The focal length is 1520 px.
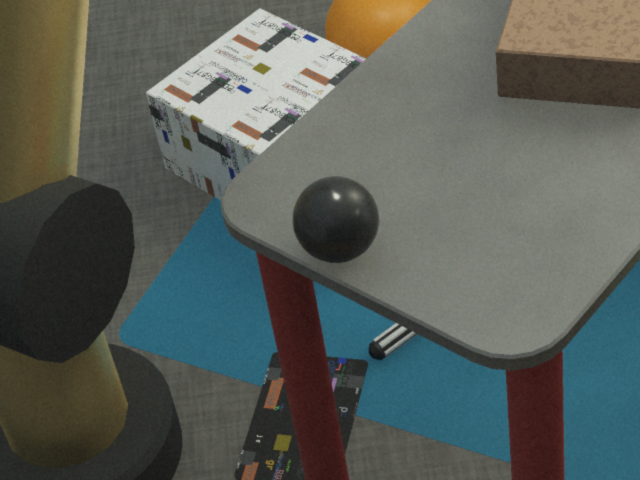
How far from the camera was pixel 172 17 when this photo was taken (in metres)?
1.068

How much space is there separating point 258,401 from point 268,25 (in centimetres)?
25.4

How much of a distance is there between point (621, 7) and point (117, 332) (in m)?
0.385

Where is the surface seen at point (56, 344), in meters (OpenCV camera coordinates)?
(-0.116, 0.046, 0.670)

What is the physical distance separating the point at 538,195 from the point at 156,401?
292 mm

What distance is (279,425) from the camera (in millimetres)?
800

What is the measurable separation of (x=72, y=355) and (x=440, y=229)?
0.212 m

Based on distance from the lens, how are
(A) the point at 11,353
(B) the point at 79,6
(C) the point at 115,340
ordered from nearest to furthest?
1. (B) the point at 79,6
2. (A) the point at 11,353
3. (C) the point at 115,340

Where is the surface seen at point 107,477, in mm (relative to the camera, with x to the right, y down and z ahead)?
(-104, 117, 747)

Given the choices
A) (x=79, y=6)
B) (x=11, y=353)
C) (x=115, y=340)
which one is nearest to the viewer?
(x=79, y=6)

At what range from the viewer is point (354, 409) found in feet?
2.630

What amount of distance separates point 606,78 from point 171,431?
1.024 feet

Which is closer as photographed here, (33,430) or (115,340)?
(33,430)

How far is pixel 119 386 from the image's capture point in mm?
763

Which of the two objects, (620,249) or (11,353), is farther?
(11,353)

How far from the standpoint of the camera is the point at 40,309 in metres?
0.652

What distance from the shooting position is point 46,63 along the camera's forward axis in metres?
0.633

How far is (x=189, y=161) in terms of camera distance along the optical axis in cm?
92.6

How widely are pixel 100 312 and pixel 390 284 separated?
0.204 metres

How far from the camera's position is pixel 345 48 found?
94.9 centimetres

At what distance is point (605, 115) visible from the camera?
0.582 m

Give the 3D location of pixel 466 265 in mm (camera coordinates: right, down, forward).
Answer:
(52, 9, 536)
